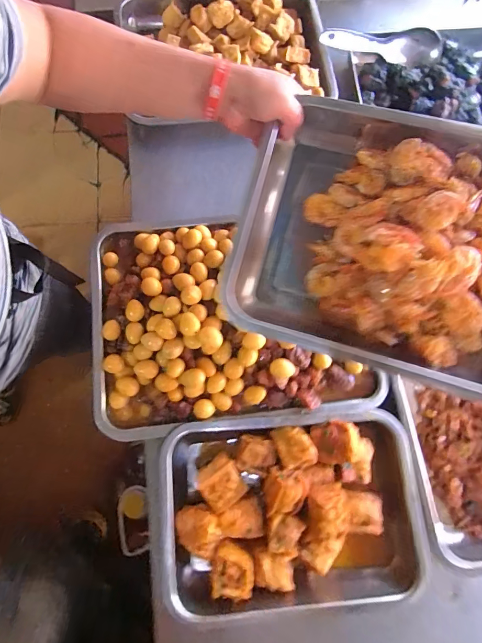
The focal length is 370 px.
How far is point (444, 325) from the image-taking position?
1.319ft

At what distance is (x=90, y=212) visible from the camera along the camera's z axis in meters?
1.26

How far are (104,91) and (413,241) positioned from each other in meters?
0.35

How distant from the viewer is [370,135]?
39.3cm

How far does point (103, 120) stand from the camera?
1.27 metres

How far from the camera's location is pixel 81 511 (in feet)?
3.77

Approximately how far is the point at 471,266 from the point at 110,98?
405mm

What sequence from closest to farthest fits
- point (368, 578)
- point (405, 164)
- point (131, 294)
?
1. point (405, 164)
2. point (131, 294)
3. point (368, 578)

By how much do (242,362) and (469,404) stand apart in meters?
0.32

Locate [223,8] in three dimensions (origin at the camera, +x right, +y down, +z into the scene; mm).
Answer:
(-27, -525, 522)

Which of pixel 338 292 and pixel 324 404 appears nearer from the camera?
pixel 338 292

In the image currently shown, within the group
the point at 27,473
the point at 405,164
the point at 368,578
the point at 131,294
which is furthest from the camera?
the point at 27,473

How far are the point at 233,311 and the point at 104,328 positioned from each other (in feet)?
0.69

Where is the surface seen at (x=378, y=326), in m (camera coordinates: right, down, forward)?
(0.138, -0.006, 0.405)

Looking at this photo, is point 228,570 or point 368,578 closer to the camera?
point 228,570

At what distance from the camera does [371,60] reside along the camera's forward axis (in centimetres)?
60.7

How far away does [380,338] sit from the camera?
0.41 meters

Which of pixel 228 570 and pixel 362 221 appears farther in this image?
pixel 228 570

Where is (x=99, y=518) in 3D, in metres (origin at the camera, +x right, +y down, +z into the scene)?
(-0.417, 0.532, 1.144)

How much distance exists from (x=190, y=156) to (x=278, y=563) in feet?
1.90

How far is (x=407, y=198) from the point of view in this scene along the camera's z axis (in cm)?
38.8

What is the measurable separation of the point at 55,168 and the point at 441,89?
1229 millimetres

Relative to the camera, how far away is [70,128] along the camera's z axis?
1276 millimetres
